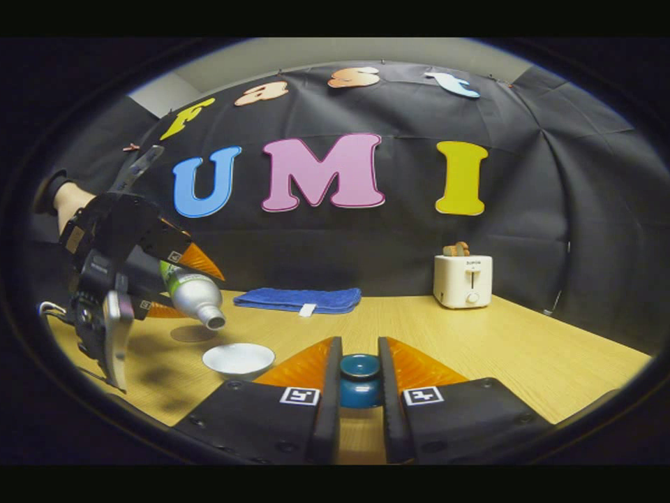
1. How far away from the viewer does the point at 468,300 sit?
41.4 centimeters
2. Distance of the point at 522,349 from the lens?
17.3 centimeters
3. How far away does the point at 435,309 sit from the point where this was shot?
46.0 centimeters
4. distance the point at 435,309 and the point at 390,373
44.7 centimeters
5. I'd like to know which is nearer the camera: the point at 199,191 or the point at 390,373.
the point at 390,373
6. The point at 336,318 further away than the point at 382,147? Return a boolean.
false
7. Estimate how far the point at 468,300 lies from the point at 336,318 in the physical scene.
31.6 centimeters
